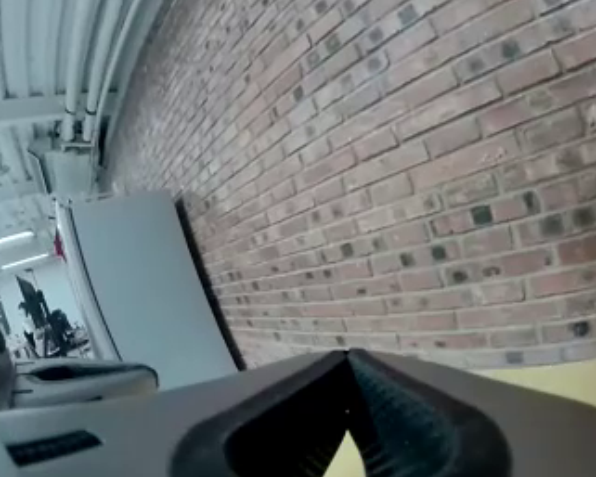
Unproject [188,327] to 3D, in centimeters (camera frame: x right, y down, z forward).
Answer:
(-54.5, 44.1, 135.9)

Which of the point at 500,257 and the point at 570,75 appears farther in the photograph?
the point at 500,257

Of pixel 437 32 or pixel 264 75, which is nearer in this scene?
pixel 437 32

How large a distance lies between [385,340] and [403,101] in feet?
2.155

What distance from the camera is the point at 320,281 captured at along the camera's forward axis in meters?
0.903

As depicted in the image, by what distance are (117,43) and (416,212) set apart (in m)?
1.976

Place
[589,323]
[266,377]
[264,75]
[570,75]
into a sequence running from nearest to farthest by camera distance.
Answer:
1. [266,377]
2. [570,75]
3. [589,323]
4. [264,75]

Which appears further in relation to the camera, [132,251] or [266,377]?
[132,251]

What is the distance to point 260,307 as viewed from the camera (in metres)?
1.215

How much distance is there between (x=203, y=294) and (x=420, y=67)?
137.8 cm

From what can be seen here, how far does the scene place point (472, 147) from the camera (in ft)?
1.546

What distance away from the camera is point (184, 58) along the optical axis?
117.1 centimetres

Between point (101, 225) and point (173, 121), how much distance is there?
0.635 metres

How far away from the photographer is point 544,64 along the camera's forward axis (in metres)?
0.322

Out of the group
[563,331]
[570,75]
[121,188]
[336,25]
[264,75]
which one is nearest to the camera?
[570,75]

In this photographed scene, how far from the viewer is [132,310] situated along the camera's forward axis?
3.961 feet

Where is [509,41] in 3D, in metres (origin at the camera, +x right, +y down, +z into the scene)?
(0.382, -0.365, 0.352)

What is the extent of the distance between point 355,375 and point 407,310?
2.195ft

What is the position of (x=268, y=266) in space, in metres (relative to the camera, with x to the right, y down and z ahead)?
(-0.115, 0.107, 1.085)

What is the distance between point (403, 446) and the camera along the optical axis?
7.3 cm

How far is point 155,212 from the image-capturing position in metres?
1.367

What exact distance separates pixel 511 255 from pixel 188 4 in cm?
162.2

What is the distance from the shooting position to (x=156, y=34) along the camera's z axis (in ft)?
4.464
